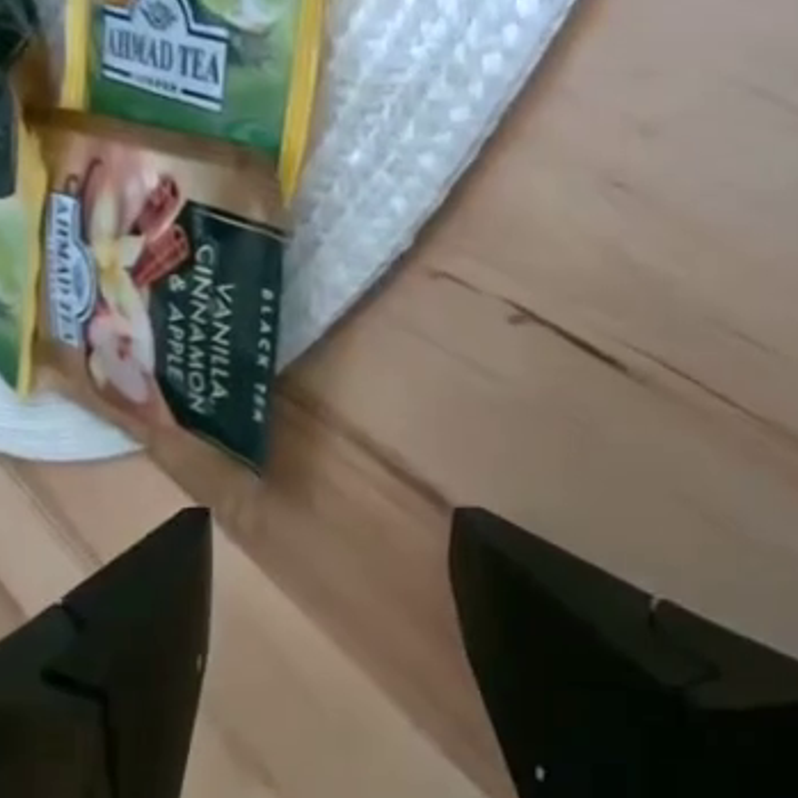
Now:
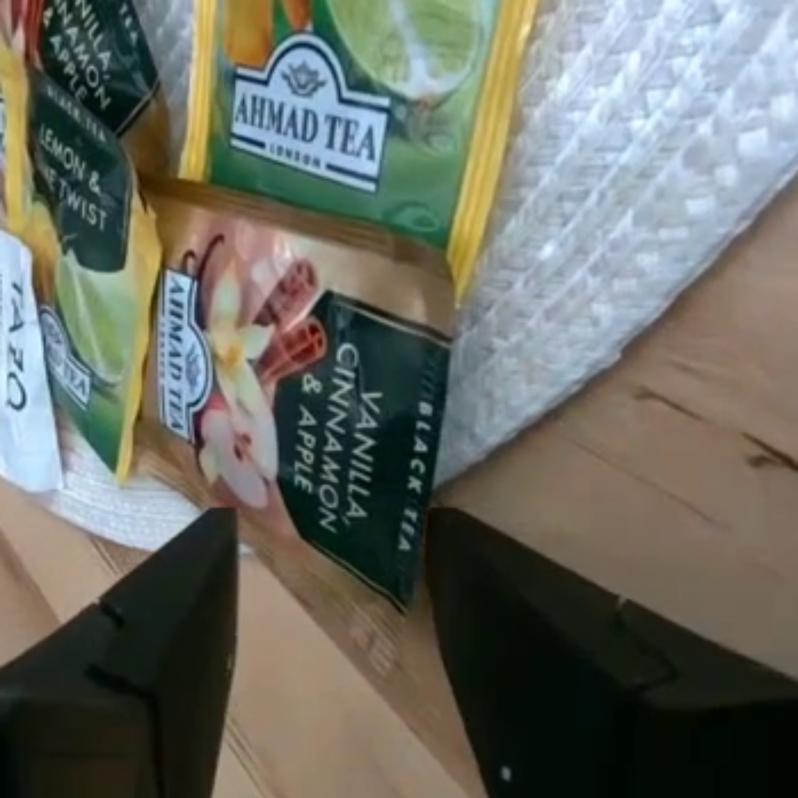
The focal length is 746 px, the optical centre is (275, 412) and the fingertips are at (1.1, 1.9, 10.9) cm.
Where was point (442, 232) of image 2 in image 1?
[274, 143]
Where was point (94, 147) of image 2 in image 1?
out of view
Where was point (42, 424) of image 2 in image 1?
out of view
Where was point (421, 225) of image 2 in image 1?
[257, 138]
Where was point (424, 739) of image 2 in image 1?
[285, 588]
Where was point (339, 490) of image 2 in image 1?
[204, 375]
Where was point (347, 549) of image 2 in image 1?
[214, 428]
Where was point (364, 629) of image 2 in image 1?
[232, 499]
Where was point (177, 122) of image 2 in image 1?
[56, 56]
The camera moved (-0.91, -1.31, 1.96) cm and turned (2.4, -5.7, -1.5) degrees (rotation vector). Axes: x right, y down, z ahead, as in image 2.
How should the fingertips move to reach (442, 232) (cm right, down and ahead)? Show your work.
In image 1: (274, 143)
Lens distortion: small
Without the rotation = (274, 143) rotated by (-2.4, 5.7, 1.5) degrees = (355, 178)
Shift in x = 355 − 442 = -87 px
Pixels from centre = 355 − 275 = 80 px
Depth = (focal length × move right − pixels from centre × move ahead) / shift = (746 × (-0.91) − 80 × 1.96) / (-87) = (-678.86 − 156.8) / (-87) = -835.66 / (-87) = 9.6 cm
Right of the camera = (x − centre x) × depth / focal length = (442 − 275) × 9.6 / 746 = 2.1 cm
Down from the camera = (y − centre y) × depth / focal length = (232 − 412) × 9.6 / 746 = -2.3 cm
Offset = (right, down, depth) − fingertips = (2.1, -2.3, 9.6) − (1.1, 1.9, 10.9) = (1.0, -4.2, -1.3) cm
Between the fingers? no
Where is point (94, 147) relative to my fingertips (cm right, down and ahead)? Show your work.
In image 1: out of view, so can't triangulate
Estimated depth ≈ 14.4 cm
Right of the camera = (x − centre x) × depth / focal length = (94 − 275) × 14.4 / 746 = -3.5 cm
Down from the camera = (y − centre y) × depth / focal length = (147 − 412) × 14.4 / 746 = -5.1 cm
Offset = (right, down, depth) − fingertips = (-3.5, -5.1, 14.4) − (1.1, 1.9, 10.9) = (-4.6, -7.0, 3.5) cm
Between the fingers? no
